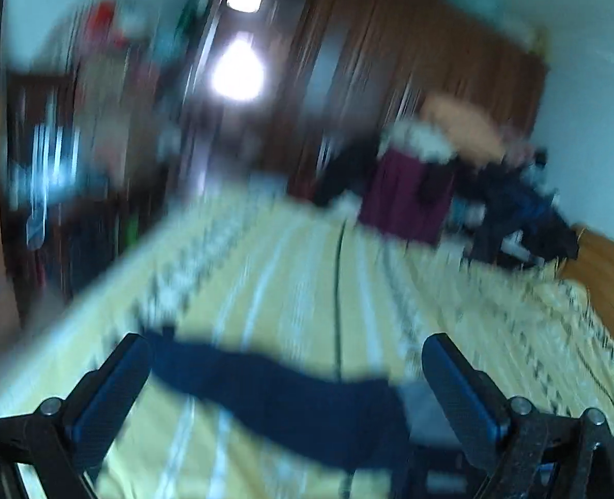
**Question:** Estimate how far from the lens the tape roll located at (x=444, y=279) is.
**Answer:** The camera can't see the tape roll from here.

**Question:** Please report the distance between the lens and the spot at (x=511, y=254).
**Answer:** 1.41 m from the camera.

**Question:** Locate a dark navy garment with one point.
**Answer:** (x=284, y=403)

